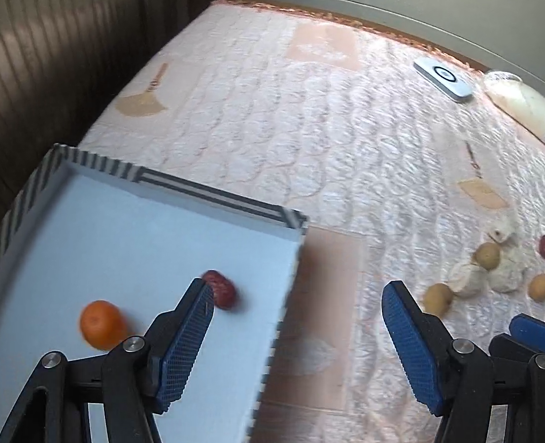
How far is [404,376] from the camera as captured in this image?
0.179m

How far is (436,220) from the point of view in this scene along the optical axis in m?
0.250

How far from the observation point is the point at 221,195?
0.204 m

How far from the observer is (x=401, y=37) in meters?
0.459

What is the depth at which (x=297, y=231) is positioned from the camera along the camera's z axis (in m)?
0.212

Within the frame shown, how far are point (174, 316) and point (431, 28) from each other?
0.803 metres

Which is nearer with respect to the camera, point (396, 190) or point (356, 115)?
point (396, 190)

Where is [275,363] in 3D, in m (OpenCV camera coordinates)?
(0.001, 0.092, 0.181)

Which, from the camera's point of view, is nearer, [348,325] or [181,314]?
[181,314]

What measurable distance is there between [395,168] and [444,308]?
146mm

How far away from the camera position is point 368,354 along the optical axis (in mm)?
187

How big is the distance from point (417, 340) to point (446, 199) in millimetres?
234

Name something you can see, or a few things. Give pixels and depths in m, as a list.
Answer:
- striped-rim box [212,191]: 0.203 m
- red date [222,289]: 0.186 m
- orange tangerine [102,324]: 0.155 m

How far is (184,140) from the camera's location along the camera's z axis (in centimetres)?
26.9

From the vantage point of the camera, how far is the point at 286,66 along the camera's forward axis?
0.351m

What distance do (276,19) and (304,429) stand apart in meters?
0.542

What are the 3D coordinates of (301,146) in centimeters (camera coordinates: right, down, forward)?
(2.7, -7.1, 27.9)

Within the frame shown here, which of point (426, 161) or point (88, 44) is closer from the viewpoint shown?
point (426, 161)
